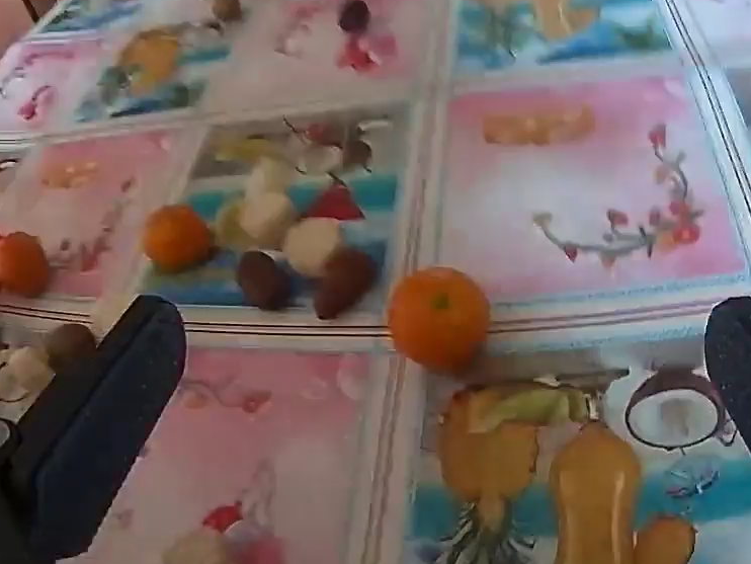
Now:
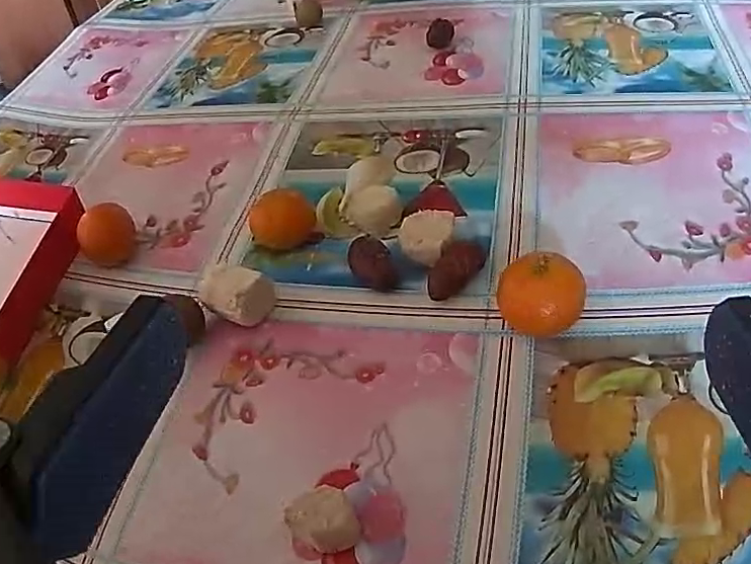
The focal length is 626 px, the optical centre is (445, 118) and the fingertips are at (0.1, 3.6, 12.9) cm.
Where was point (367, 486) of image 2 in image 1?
[249, 527]
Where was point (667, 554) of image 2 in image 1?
out of view
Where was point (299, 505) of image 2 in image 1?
[178, 548]
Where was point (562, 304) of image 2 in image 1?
[450, 320]
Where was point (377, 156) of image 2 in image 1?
[278, 158]
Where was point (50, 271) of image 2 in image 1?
out of view
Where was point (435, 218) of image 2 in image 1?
[321, 226]
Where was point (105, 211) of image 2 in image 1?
[14, 240]
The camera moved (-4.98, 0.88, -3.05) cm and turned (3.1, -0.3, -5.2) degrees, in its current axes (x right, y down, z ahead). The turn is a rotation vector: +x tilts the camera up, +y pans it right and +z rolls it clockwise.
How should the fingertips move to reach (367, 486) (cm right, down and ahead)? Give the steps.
In image 1: (249, 527)
Lens distortion: too large to triangulate
Depth ~ 19.4 cm
Right of the camera ~ -2.8 cm
Down from the camera ~ 13.1 cm
Offset = (right, down, depth) - fingertips = (-2.8, 13.1, 19.4) - (0.1, 3.6, 12.9) = (-2.9, 9.5, 6.5) cm
Between the fingers? no
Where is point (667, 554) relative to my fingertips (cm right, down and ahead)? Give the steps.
In image 1: out of view, so can't triangulate
Depth ~ 15.7 cm
Right of the camera ~ 7.2 cm
Down from the camera ~ 14.1 cm
Offset = (right, down, depth) - fingertips = (7.2, 14.1, 15.7) - (0.1, 3.6, 12.9) = (7.1, 10.5, 2.8) cm
Between the fingers? no
